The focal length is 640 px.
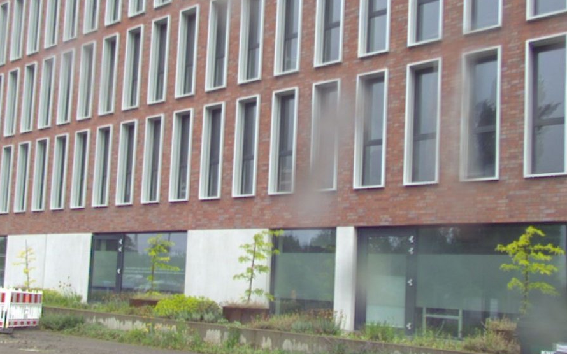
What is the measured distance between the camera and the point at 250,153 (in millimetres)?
19184

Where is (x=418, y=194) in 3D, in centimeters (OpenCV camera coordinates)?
(314, 42, 1563)

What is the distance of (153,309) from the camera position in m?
16.6

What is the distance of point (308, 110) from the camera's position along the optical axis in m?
17.9

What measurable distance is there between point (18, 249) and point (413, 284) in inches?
677

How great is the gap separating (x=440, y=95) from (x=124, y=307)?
10.8 metres

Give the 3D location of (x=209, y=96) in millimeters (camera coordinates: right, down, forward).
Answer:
(-2377, -2460, 20179)

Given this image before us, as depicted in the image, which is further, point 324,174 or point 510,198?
point 324,174

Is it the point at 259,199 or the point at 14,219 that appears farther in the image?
the point at 14,219

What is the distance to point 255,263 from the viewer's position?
18.0 meters

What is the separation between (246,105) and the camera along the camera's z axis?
1964 centimetres

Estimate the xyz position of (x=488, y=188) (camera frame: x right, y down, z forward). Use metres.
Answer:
(4.44, 0.27, 14.68)

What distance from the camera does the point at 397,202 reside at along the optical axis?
52.1 feet

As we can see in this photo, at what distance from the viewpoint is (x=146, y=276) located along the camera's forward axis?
18244 millimetres

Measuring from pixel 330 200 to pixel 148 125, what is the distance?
789 cm

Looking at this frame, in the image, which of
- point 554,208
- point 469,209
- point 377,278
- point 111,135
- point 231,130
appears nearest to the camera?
point 554,208

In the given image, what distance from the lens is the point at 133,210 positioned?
21422 mm

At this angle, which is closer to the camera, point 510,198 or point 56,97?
point 510,198

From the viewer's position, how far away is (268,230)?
620 inches

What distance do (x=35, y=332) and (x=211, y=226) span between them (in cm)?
600

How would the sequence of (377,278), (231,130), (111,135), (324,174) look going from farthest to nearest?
1. (111,135)
2. (231,130)
3. (324,174)
4. (377,278)

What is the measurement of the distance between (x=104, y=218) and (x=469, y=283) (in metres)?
13.0

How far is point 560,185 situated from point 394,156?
3.80 m
